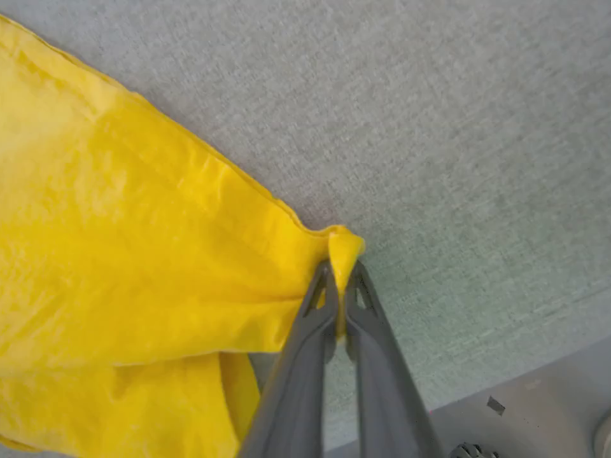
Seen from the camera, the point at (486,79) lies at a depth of 8.7 centimeters.
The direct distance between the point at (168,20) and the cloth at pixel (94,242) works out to 9.0 centimeters.
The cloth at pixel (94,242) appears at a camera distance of 11.4 centimeters.
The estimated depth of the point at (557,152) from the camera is 8.1 centimeters.
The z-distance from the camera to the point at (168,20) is 12.7 centimeters.
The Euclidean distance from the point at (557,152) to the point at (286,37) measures 9.5 centimeters.
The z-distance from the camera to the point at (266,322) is 9.8 centimeters.
